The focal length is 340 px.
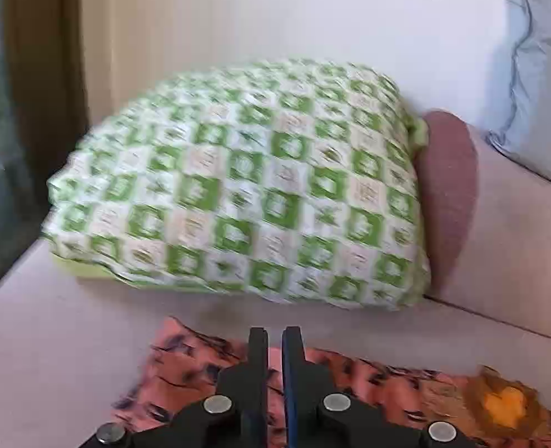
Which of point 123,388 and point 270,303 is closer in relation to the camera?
point 123,388

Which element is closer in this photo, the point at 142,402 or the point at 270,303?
the point at 142,402

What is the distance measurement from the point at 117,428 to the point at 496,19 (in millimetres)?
811

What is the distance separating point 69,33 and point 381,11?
0.730 meters

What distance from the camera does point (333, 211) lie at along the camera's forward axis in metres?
0.400

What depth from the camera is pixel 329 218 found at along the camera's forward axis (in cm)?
39.9

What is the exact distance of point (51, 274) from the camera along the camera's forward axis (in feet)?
1.422

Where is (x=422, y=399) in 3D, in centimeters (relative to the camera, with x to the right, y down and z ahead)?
(18.9, 22.0, 36.7)

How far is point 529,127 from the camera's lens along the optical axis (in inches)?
19.20

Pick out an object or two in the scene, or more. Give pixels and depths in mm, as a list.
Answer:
- pink bolster (537, 245): 465 mm

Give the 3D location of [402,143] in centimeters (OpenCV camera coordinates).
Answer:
(19.1, -12.2, 48.1)

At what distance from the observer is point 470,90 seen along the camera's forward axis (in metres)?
0.609

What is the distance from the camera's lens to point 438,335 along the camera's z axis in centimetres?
46.1

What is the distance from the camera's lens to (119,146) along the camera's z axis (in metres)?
0.424

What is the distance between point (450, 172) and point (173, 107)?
455 mm

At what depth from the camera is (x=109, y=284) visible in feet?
1.436

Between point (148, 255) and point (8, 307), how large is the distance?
0.816 feet

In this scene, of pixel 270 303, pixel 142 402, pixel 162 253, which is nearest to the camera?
pixel 142 402
